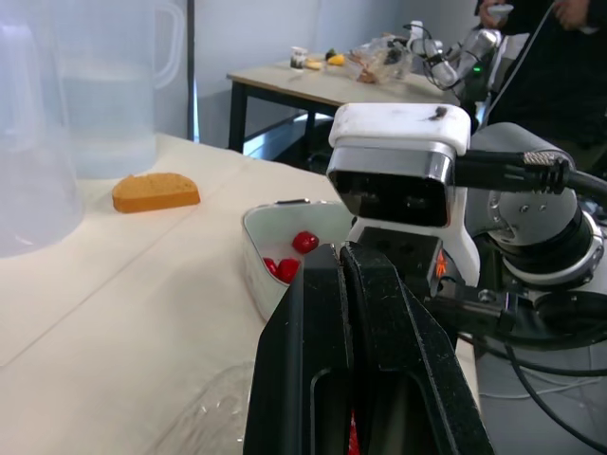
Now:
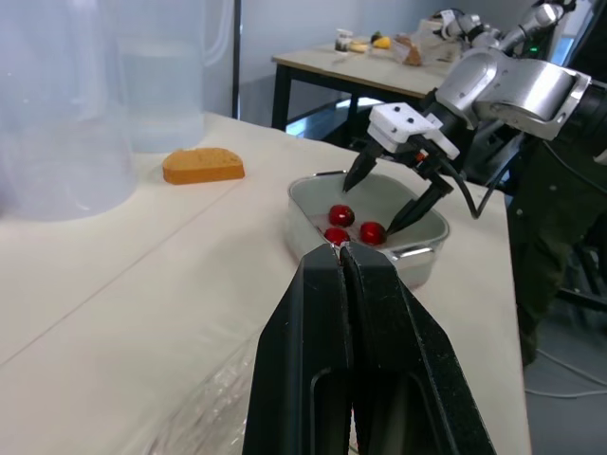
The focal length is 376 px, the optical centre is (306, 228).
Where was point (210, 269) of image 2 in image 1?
[164, 306]
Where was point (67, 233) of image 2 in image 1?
[3, 272]
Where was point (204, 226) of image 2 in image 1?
[157, 258]
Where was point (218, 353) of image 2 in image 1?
[173, 400]
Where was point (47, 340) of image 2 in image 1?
out of view
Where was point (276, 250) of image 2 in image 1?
[234, 282]
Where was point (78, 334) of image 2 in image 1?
[13, 391]
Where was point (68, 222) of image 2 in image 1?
[5, 259]
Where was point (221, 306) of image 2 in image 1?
[176, 347]
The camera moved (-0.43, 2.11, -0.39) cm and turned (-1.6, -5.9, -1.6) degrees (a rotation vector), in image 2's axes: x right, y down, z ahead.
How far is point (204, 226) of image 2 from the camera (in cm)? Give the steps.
Same point in image 1: (157, 258)
Lens distortion: small
Corrected for the turn = (157, 258) rotated by (1.6, 5.9, 1.6) degrees = (200, 243)
Disparity in y = 243 - 226 = 17 px
Pixels from centre = 243 - 228 = 15 px
Depth = (focal length * move down - pixels from centre * move ahead) / disparity = (376 * 2.11 - 15 * (-0.39)) / 17 = (793.36 - (-5.85)) / 17 = 799.21 / 17 = 47.0 cm
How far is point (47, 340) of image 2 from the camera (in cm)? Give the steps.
Same point in image 1: out of view, so can't triangulate
Depth: about 30.4 cm
